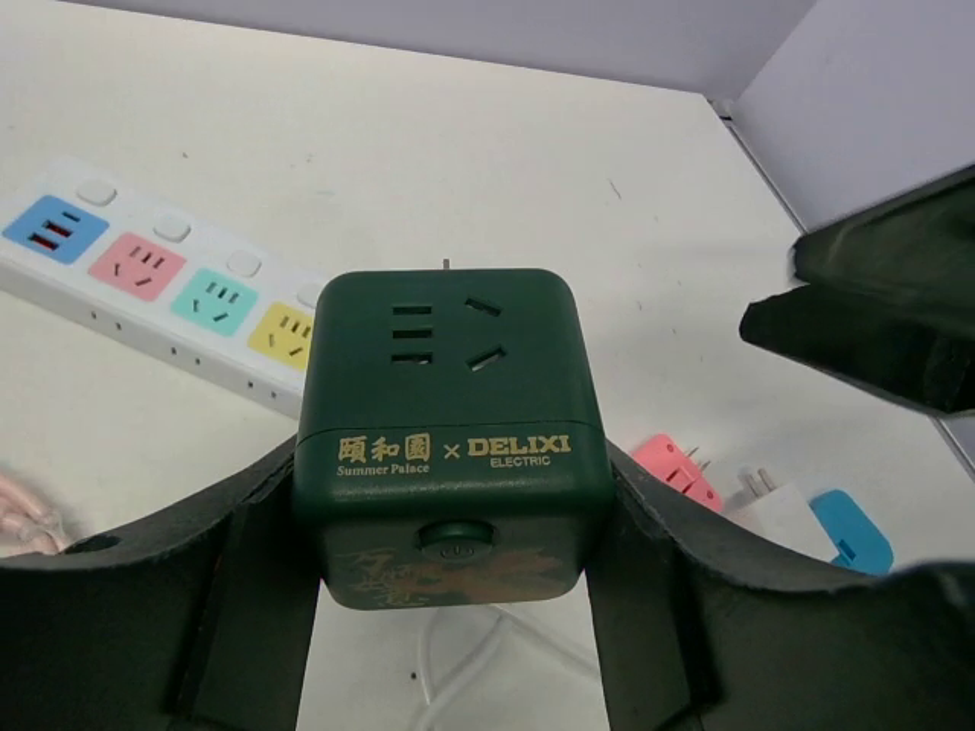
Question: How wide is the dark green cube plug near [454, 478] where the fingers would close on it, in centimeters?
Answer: About 5.4 centimeters across.

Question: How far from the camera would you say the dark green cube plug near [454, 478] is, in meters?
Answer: I'd say 0.099 meters.

